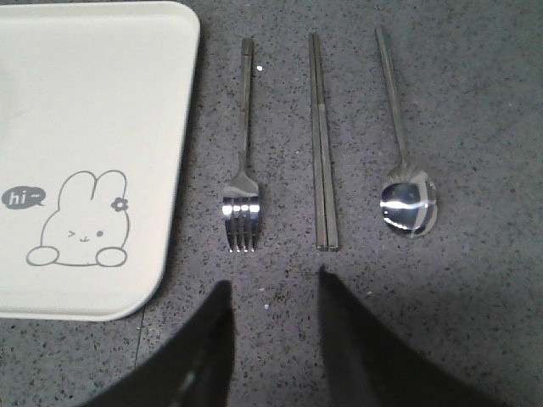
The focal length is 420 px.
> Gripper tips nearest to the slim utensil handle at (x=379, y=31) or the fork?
Closer one's the fork.
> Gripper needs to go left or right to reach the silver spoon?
Going by the photo, right.
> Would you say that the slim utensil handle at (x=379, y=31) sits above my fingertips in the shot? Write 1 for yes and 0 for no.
1.
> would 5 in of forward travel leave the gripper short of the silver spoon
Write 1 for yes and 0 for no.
1
